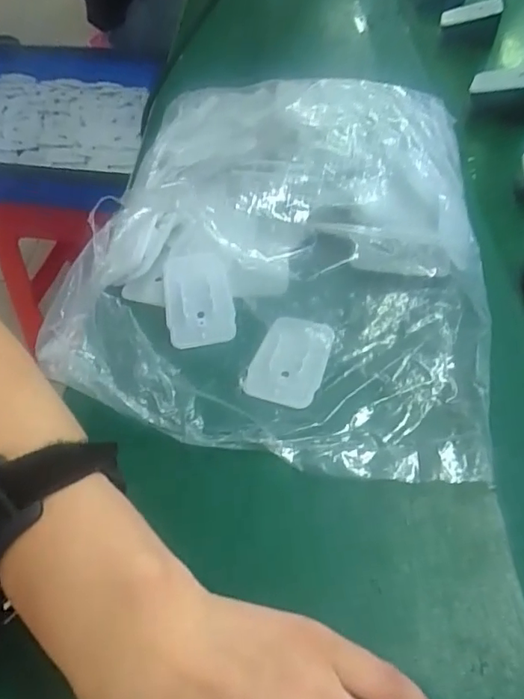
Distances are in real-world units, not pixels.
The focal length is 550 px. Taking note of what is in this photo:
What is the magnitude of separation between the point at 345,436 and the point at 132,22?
1.093 meters

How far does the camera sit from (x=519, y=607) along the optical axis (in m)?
0.249

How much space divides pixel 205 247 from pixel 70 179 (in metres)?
0.563

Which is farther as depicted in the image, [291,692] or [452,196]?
[452,196]

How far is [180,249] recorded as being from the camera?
389mm

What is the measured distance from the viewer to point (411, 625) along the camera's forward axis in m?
0.251

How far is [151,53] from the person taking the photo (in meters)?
1.153

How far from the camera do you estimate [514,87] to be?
0.500 m

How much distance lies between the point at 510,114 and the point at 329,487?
0.419 meters

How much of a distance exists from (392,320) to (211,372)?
0.123m

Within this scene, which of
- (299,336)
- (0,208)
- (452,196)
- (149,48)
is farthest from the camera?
(149,48)

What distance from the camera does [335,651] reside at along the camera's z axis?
0.191 m

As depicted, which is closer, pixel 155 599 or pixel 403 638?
pixel 155 599

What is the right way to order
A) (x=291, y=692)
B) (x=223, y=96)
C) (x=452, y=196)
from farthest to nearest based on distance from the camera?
(x=223, y=96)
(x=452, y=196)
(x=291, y=692)

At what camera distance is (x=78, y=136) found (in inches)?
38.13

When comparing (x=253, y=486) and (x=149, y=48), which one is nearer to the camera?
(x=253, y=486)

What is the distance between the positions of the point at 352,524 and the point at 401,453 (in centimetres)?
4.7

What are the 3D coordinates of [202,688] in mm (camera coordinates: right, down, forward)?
(-20, 111, 179)

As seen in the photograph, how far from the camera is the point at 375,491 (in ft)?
0.937

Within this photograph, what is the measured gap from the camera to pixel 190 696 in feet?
0.582

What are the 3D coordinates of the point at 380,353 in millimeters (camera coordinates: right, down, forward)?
(75, 3, 344)

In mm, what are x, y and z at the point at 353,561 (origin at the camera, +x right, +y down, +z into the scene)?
(45, 105, 273)

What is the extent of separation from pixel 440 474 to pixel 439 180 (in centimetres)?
22.2
